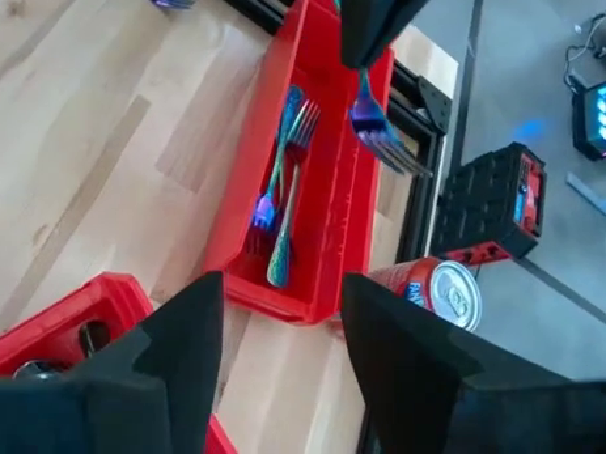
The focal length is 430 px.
Going 15 centimeters along the direction the fingers point: short of the long red bin @ 339,178 still? yes
On which side, left or right, of the fingers is the long red bin @ 339,178? Right, that's it.
